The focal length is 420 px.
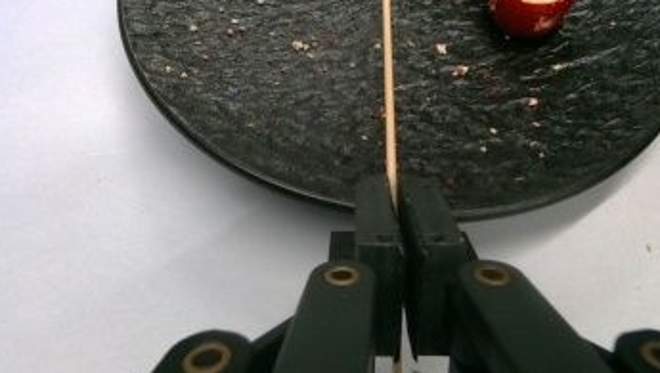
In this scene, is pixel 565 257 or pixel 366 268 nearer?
pixel 366 268

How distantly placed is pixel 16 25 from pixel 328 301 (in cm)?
18.7

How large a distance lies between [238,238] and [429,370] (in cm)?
6.8

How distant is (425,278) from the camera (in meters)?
0.074

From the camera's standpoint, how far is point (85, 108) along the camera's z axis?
0.155 metres

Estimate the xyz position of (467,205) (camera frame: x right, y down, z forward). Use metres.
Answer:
(0.038, 0.005, 0.112)

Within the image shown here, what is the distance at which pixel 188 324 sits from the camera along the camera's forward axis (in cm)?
12.1

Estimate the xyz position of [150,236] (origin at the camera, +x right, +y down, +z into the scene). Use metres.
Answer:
(-0.056, 0.016, 0.133)

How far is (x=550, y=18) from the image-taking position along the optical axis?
0.471ft

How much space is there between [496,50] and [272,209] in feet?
0.331

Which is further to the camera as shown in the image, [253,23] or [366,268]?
[253,23]

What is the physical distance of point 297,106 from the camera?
137 mm

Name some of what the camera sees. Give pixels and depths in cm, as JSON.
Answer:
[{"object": "thin wooden skewer", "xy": [389, 71], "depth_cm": 14.3}, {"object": "round black plate", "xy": [234, 117], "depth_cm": 12.8}]

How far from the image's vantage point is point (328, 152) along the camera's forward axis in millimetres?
125

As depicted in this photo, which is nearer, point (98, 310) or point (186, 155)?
point (98, 310)

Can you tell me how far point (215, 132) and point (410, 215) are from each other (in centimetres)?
6.6

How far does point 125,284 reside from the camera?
12.6 centimetres

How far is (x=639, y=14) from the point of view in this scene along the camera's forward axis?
0.148 metres
